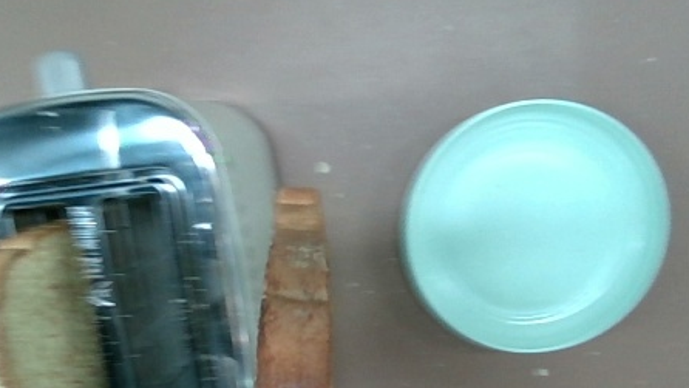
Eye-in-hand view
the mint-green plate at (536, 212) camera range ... 0.478 meters
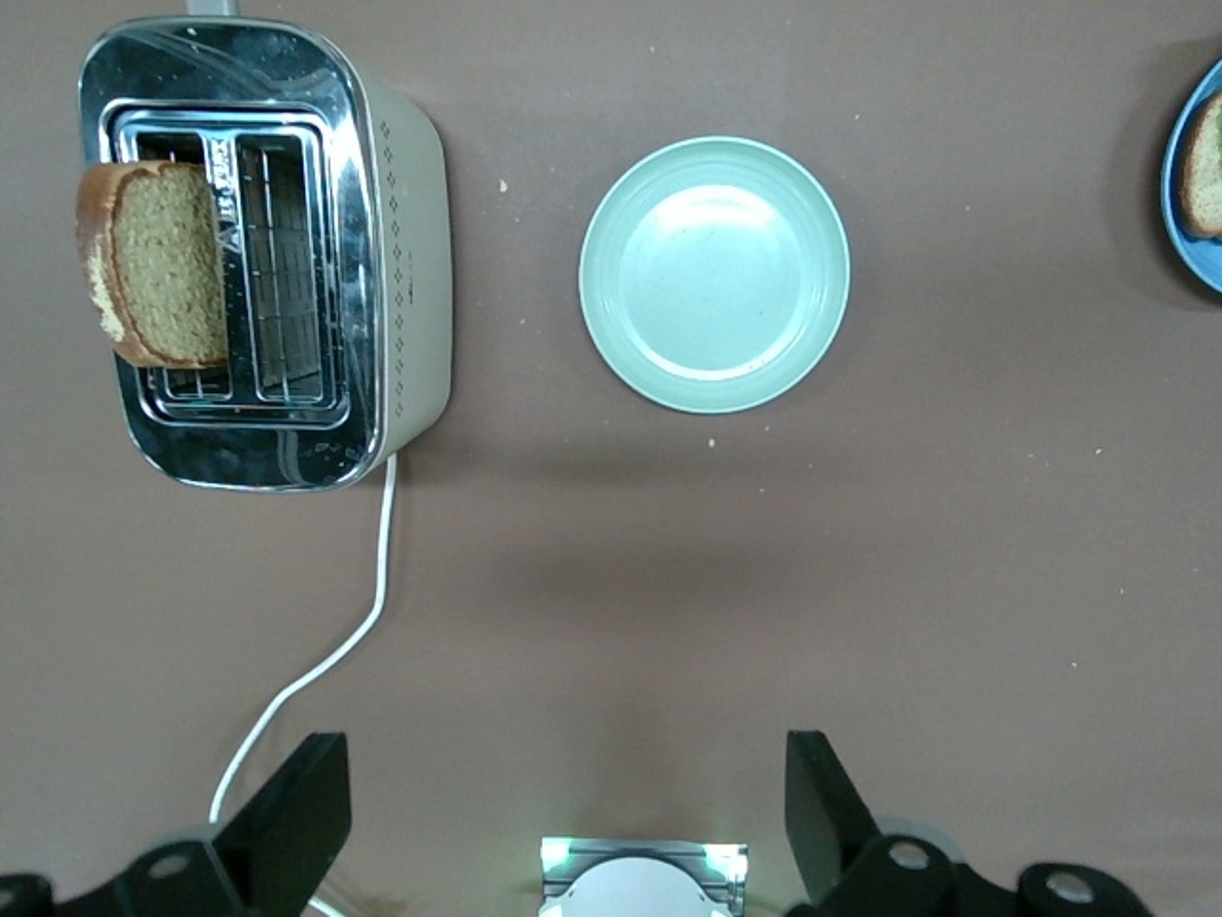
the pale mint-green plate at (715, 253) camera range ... 0.557 meters
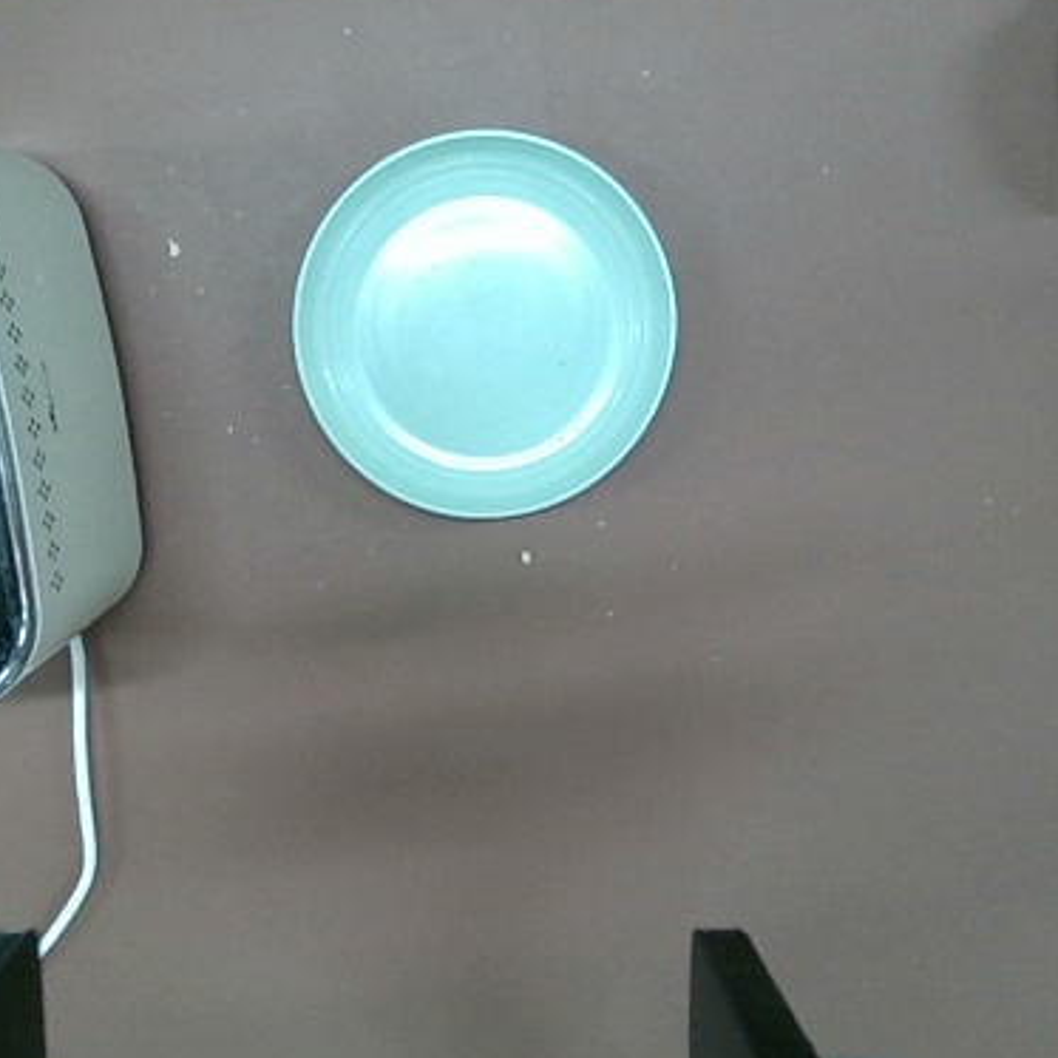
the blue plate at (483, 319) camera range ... 0.588 meters
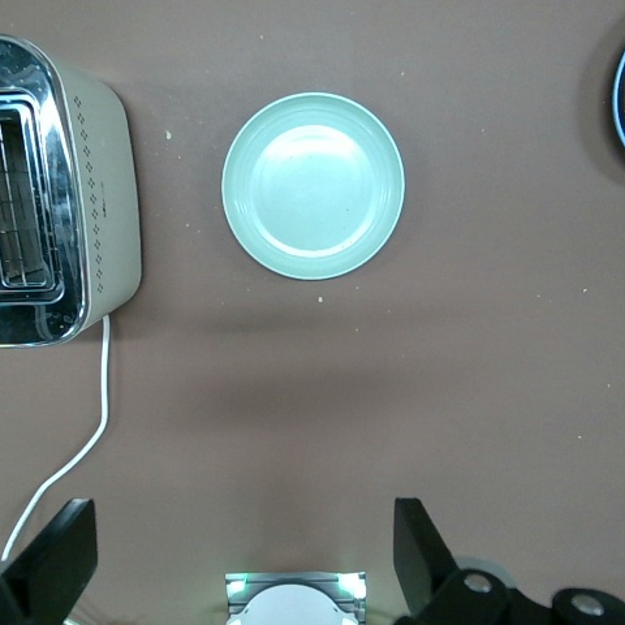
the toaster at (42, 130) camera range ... 0.392 meters
